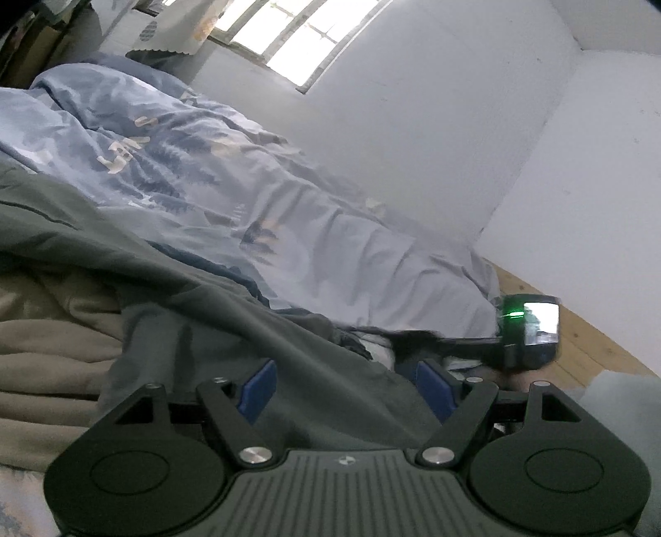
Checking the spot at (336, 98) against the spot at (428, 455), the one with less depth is the spot at (428, 455).
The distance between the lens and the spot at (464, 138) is 1350 millimeters.
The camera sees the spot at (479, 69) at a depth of 1223 millimeters.
